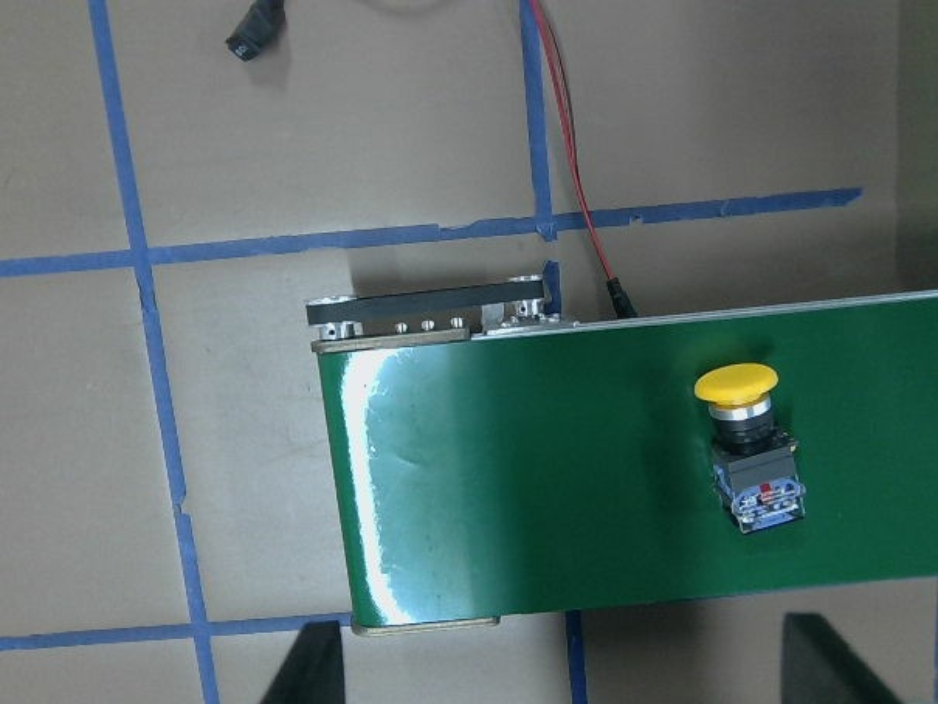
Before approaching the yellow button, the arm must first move 97 mm to the right and 31 mm up.
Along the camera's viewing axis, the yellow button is 344 mm out.
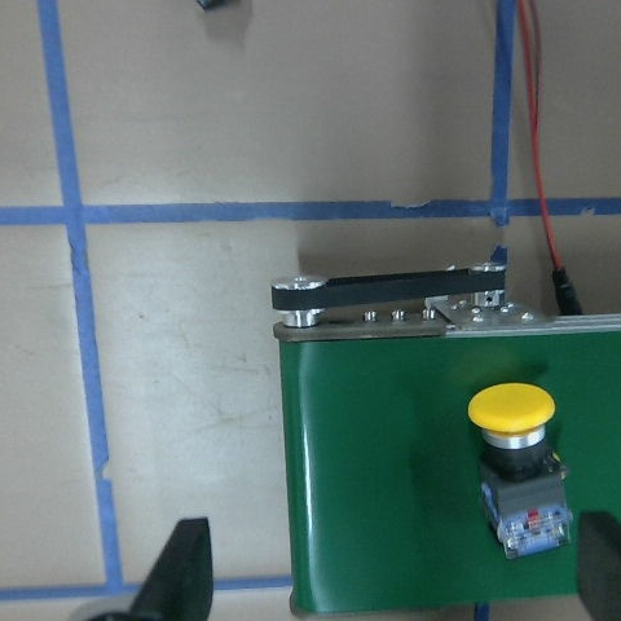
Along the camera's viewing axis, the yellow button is 282 mm out.
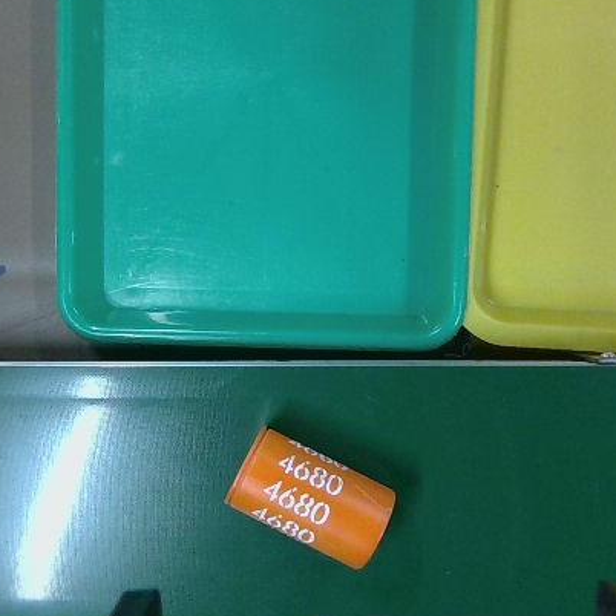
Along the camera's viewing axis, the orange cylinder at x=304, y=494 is 378 mm out.
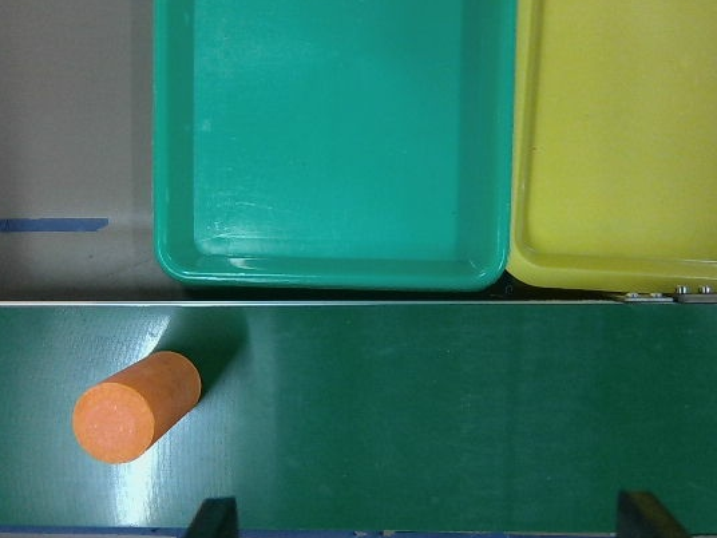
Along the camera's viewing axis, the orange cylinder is 328 mm out.
